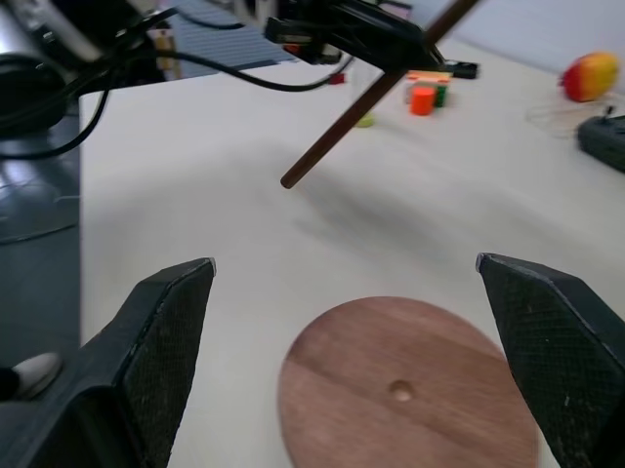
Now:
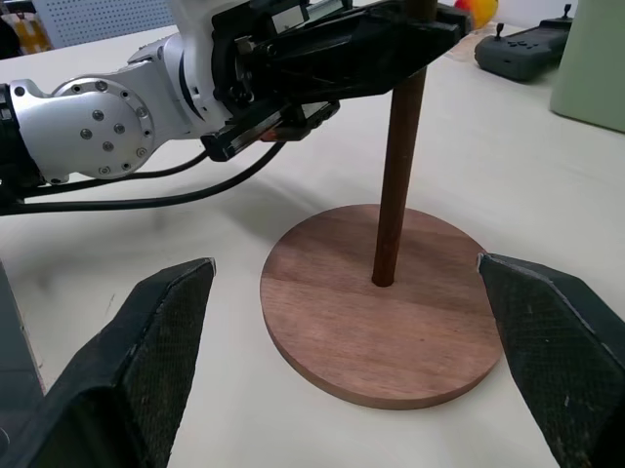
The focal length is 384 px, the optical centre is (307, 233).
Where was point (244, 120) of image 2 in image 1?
moved
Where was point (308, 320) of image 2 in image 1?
[317, 420]
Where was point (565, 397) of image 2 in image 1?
on the gripper
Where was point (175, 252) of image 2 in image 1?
[214, 307]
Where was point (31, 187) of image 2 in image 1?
moved
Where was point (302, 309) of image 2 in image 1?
[314, 406]
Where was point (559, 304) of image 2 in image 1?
on the gripper
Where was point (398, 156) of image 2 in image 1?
moved
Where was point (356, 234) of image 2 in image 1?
[392, 331]
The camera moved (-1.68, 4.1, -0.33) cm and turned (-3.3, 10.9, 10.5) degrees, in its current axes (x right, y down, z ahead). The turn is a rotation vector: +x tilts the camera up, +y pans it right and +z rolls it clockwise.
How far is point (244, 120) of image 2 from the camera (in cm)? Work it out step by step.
In image 1: it moved, so can't triangulate
Estimated depth ≈ 16.2 cm
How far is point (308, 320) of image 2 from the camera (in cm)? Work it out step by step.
In image 1: (317, 420)
Lens distortion: small
Corrected for the turn = (317, 420) rotated by (3.3, -10.9, -10.5) degrees = (276, 396)
Disparity in y = 396 − 320 = 76 px
Pixels from centre = 396 − 233 = 163 px
Depth = (focal length × move down − pixels from centre × move ahead) ÷ disparity = (384 × 4.1 − 163 × (-0.33)) ÷ 76 = (1574.4 − (-53.79)) ÷ 76 = 1628.19 ÷ 76 = 21.4 cm
